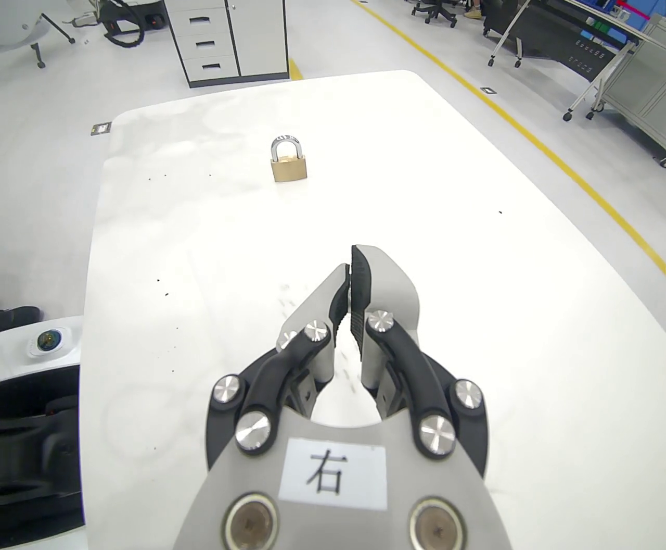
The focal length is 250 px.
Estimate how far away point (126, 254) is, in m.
0.28
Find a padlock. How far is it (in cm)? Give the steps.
Position in the image: (287, 169)
Edge pixels: (271, 160), (304, 156)
Size in pixels = sqrt((304 - 271)^2 + (160 - 156)^2) = 33 px
Actual size ≈ 4.3 cm
Distance from the camera = focal length * actual size / size in pixels = 250 * 4.3 / 33 = 32.6 cm
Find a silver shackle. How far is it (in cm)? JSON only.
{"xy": [278, 140], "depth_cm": 30.5}
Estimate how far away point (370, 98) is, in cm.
46.3
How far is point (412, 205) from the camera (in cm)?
32.6
